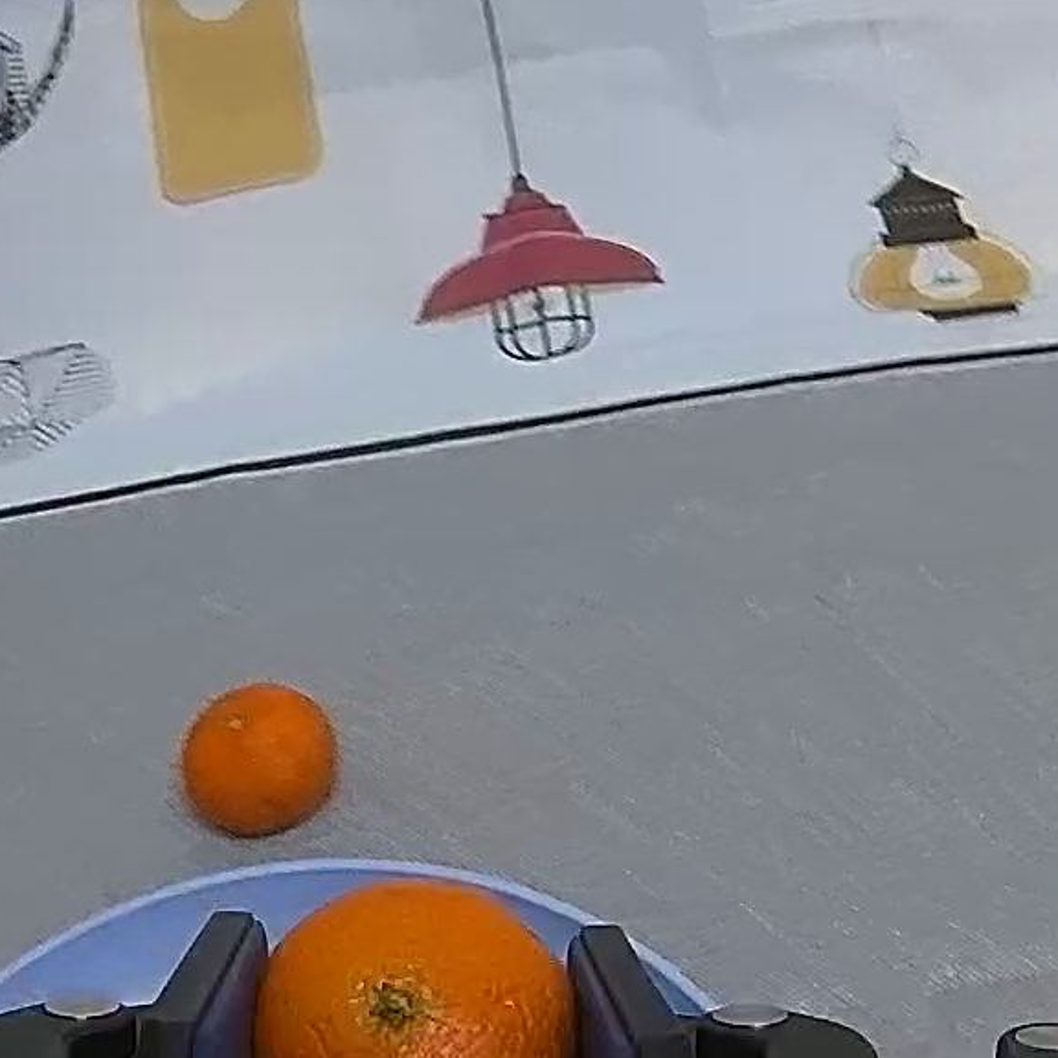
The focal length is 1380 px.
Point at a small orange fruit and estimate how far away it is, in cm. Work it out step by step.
Position in the image: (263, 755)
Edge pixels: (180, 760), (335, 760)
Size in the image = 335 − 180 = 155 px
True size ≈ 3.8 cm
Depth = focal length × true size / size in the image = 1380 × 3.8 / 155 = 33.8 cm
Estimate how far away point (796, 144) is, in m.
0.451
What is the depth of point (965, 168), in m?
0.442
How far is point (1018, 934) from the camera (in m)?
0.267
